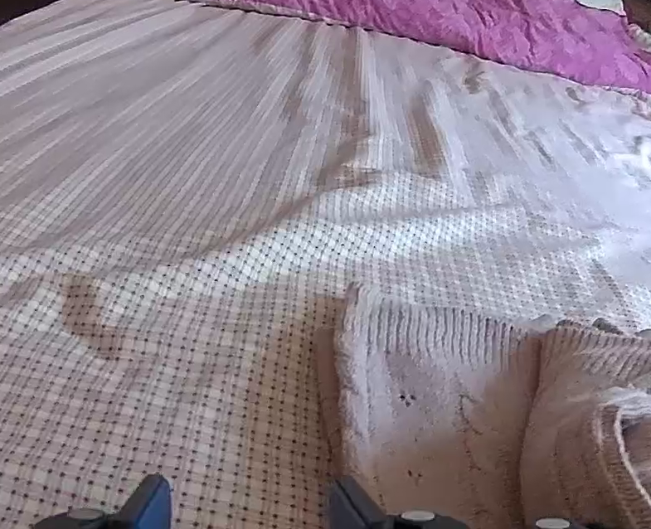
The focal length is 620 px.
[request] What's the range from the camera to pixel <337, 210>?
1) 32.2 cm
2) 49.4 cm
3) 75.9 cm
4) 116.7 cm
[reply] 2) 49.4 cm
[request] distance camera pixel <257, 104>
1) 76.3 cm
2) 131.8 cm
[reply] 1) 76.3 cm
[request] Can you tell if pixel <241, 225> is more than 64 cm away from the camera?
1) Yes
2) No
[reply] 2) No
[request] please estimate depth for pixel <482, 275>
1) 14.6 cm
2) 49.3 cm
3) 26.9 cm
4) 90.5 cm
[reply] 2) 49.3 cm
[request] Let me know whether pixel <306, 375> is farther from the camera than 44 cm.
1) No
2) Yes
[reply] 1) No
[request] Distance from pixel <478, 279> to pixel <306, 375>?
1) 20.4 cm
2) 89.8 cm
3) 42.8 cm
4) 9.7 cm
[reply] 1) 20.4 cm
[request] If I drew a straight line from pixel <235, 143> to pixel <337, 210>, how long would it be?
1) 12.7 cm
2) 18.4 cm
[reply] 2) 18.4 cm
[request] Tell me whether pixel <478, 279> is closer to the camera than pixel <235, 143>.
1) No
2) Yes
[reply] 2) Yes
